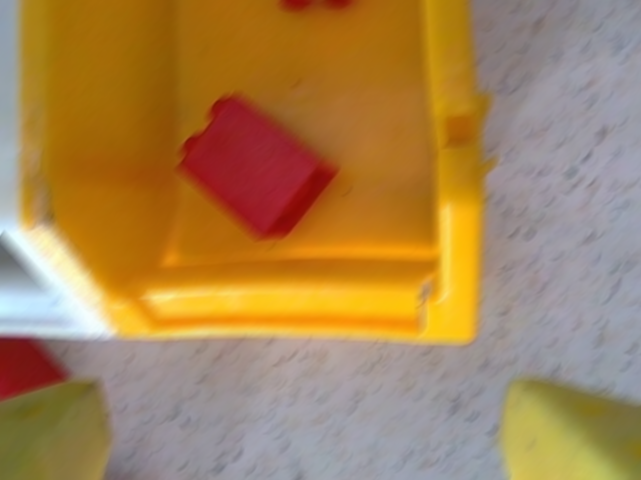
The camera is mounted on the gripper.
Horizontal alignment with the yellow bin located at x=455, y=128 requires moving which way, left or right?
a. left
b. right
b. right
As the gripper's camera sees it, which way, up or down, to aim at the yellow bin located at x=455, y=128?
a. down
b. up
b. up
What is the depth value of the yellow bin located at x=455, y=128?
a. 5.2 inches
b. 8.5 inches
a. 5.2 inches
